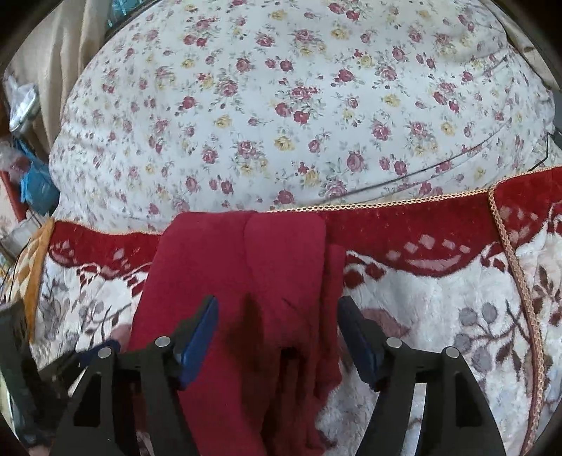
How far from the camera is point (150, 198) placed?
36.5 cm

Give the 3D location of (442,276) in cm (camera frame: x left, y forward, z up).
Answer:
(-18.2, 18.7, -3.9)

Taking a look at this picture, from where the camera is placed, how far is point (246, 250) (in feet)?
0.67

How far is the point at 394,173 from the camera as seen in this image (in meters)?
0.26

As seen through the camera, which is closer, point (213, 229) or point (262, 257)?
point (262, 257)

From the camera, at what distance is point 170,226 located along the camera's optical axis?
25.2 centimetres

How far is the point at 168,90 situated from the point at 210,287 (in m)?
0.35

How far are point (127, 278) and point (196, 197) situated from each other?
0.19 m

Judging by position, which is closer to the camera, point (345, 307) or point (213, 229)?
point (345, 307)

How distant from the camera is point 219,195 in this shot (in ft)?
1.10

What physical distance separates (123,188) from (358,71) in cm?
50.4

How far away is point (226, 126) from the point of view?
0.29m

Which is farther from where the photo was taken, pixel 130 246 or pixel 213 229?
pixel 130 246

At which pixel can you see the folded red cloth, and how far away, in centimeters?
[239, 267], 19.3 centimeters

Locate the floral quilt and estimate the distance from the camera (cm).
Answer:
(281, 105), 27.3 cm

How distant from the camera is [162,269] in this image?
0.20 meters

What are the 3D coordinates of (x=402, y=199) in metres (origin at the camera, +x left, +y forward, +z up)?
(-0.188, 0.285, 0.064)

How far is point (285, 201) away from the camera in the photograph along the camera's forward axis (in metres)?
0.32

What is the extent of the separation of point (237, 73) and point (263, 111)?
0.277 feet
